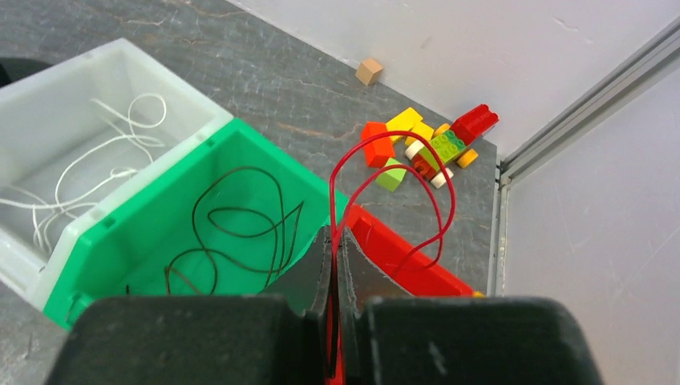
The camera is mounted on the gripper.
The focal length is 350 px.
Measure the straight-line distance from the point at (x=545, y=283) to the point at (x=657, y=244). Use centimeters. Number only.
11.1

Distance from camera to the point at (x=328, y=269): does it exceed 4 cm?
Yes.

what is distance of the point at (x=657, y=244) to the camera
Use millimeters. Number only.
283

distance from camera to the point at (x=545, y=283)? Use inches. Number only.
14.6

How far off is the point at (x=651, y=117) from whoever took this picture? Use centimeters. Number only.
34.7

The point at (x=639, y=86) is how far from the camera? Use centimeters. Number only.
37.9

